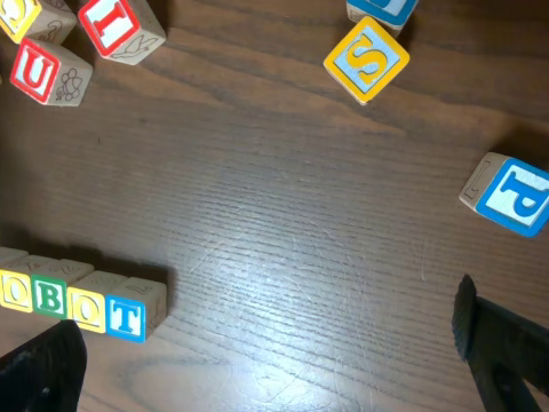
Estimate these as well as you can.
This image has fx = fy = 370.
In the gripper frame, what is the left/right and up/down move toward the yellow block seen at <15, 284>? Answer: Move 17.4 cm to the left and 8.9 cm down.
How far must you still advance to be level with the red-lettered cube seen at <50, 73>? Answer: Close to 15.6 cm.
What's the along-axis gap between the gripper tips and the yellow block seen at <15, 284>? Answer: About 14.1 cm.
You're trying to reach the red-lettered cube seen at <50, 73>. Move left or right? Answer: It's left for the red-lettered cube seen at <50, 73>.
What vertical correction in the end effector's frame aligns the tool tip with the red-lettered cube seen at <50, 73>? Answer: Go 5.1 cm up.
